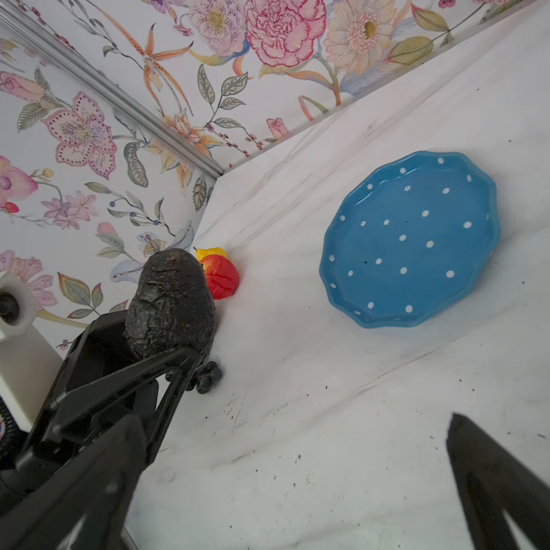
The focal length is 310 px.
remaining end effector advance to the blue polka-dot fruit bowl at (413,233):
24.5 cm
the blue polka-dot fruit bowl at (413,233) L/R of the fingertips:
right
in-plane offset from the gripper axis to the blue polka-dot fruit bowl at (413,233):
12.4 cm right and 3.2 cm down
